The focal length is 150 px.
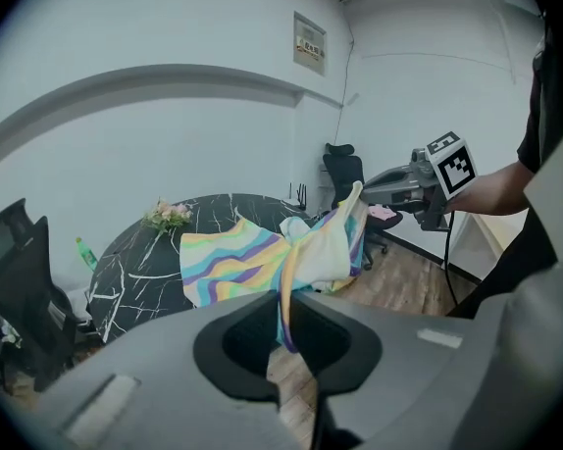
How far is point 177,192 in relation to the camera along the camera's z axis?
0.870m

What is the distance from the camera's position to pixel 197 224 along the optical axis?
521 millimetres

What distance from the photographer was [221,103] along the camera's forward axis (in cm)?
79.2

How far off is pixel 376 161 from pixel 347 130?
0.486 m

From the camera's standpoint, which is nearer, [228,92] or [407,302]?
[228,92]

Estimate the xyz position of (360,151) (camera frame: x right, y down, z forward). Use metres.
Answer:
(0.906, -0.833, 1.468)

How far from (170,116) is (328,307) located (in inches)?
44.93

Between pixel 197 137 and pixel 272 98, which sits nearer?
pixel 197 137

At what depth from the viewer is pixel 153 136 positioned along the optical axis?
63.0 cm

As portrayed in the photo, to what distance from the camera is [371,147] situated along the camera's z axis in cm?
137.4

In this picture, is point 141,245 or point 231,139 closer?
point 141,245

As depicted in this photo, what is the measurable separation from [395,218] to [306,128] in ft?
3.824

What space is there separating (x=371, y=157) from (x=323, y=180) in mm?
622

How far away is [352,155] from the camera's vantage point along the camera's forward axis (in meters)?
1.520

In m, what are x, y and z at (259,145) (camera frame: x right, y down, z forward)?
(-0.184, -0.663, 1.133)

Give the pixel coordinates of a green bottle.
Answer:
(86,257)

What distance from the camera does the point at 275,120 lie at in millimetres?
1111

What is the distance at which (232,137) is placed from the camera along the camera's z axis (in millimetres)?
964
